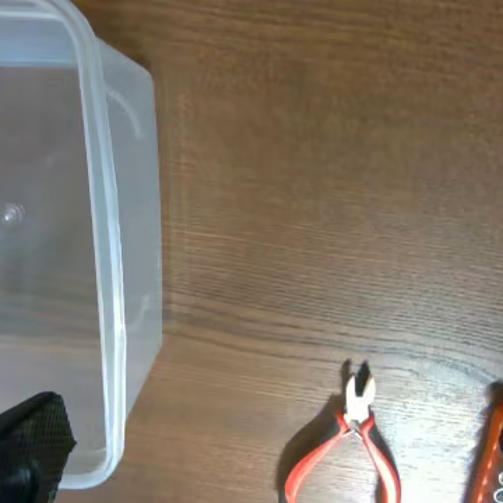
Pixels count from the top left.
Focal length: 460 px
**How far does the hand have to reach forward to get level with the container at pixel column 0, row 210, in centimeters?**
17.1cm

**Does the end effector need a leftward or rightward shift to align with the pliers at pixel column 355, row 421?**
Right

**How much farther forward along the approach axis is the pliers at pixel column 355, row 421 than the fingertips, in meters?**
0.138m

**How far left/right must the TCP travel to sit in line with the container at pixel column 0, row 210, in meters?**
Left 0.162m

